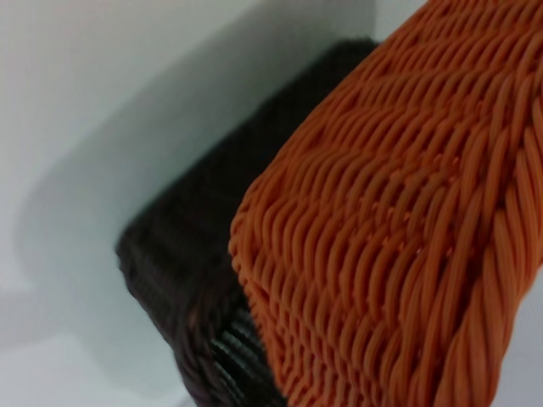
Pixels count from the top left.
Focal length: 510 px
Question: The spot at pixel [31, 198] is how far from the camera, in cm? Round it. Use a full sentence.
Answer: Along the camera's viewing axis, the spot at pixel [31, 198] is 23 cm out.

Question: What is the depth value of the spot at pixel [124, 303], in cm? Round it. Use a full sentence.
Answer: From the lens, the spot at pixel [124, 303] is about 30 cm away.

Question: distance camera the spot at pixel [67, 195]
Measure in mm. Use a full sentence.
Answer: The spot at pixel [67, 195] lies at roughly 244 mm from the camera.

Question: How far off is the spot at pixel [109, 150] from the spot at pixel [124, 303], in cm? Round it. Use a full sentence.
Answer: The spot at pixel [124, 303] and the spot at pixel [109, 150] sit about 10 cm from each other.

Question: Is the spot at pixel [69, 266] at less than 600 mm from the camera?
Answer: yes

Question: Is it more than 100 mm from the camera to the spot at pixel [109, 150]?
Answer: yes

